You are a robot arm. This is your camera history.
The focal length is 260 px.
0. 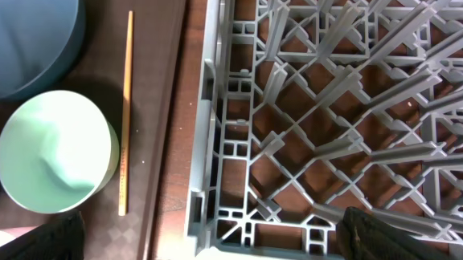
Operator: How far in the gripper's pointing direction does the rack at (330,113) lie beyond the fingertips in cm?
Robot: About 17.5 cm, forward only.
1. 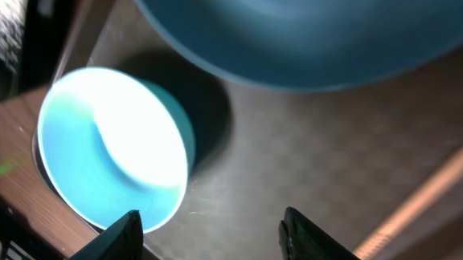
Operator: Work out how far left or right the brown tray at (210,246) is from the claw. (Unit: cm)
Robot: Looks like 0.2 cm to the right.
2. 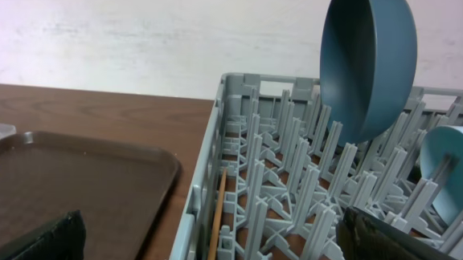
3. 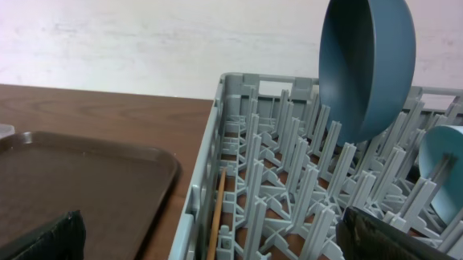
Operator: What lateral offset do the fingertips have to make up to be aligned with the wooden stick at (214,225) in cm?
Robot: 0.6 cm to the right, roughly.
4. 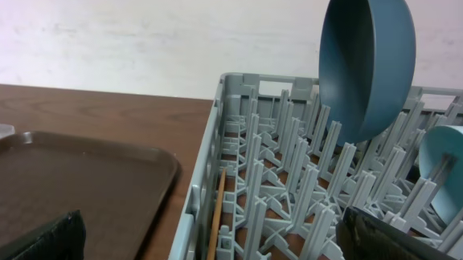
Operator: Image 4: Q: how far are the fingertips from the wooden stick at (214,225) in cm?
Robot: 19.2 cm in a straight line.
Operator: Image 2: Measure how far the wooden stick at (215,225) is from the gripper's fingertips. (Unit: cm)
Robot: 19.0 cm away.
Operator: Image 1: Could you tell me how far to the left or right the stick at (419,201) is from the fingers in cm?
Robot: Probably 13.8 cm to the right.
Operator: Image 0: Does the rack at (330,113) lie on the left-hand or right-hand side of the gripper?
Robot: Right.
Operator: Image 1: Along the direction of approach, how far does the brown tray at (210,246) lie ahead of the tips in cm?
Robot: I'd say 9.6 cm.
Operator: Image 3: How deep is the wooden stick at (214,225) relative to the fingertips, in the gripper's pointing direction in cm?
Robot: About 13.9 cm, forward only.
